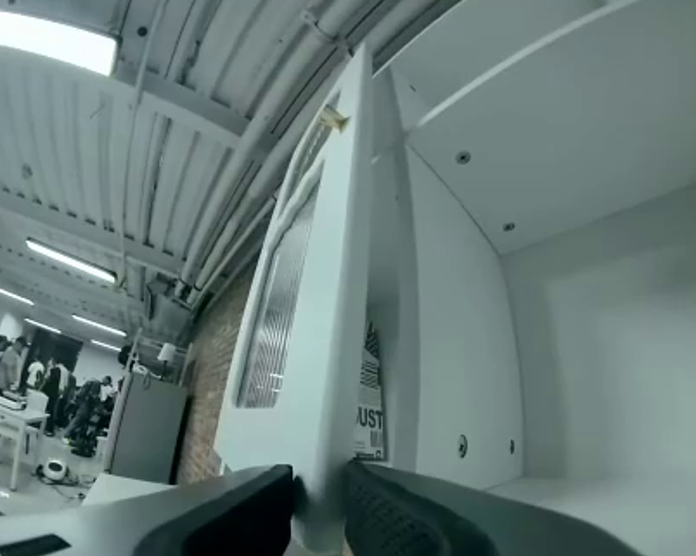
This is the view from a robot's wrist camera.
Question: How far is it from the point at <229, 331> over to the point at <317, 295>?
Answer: Approx. 1.77 metres

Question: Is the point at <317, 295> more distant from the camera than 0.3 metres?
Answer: Nope

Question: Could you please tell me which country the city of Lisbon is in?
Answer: Portugal

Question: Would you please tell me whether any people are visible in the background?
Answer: Yes, several people are visible in the background on the left.

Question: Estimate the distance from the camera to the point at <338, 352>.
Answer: Approx. 0.11 metres

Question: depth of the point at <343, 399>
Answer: Approx. 0.10 metres

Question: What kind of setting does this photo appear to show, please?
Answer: A large indoor workspace

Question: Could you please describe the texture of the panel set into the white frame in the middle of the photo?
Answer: The panel has a ribbed texture with fine, closely spaced vertical lines.

